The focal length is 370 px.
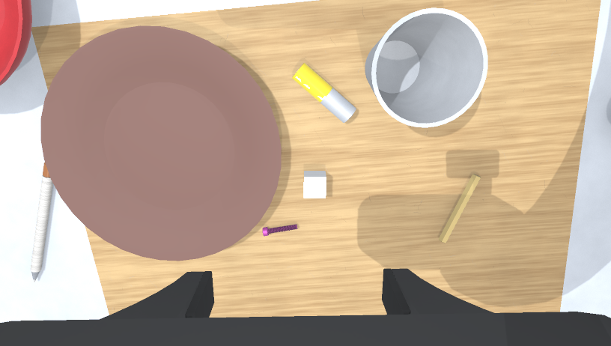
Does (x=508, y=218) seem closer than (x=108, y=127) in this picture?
No

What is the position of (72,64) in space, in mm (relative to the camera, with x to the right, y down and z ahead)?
(-208, -97, 333)

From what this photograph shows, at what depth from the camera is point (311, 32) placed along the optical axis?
1.133 feet

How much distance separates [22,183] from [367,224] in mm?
366

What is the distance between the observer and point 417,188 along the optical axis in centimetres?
38.8

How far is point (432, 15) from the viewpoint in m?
0.243

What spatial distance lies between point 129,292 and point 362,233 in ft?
0.896

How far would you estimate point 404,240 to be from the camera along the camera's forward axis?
1.330 feet

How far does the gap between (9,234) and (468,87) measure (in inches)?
18.87

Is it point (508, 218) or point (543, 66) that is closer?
point (543, 66)

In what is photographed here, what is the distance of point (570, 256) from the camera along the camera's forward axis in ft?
1.343

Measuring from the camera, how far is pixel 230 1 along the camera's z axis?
33.9 cm

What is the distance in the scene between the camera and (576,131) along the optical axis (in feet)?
1.212

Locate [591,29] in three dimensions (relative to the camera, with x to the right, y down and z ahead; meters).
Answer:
(0.261, -0.131, 0.342)

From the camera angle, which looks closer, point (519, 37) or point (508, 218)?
point (519, 37)

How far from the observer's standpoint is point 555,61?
1.150ft

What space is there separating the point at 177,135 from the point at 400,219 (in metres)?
0.247

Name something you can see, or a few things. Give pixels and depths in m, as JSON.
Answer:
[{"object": "plate", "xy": [160, 143], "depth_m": 0.373}, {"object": "block", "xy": [314, 184], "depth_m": 0.365}, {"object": "bolt", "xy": [278, 229], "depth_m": 0.396}, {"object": "battery", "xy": [324, 93], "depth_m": 0.343}, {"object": "cup", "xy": [428, 67], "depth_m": 0.330}, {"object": "pen", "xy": [41, 223], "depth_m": 0.394}]
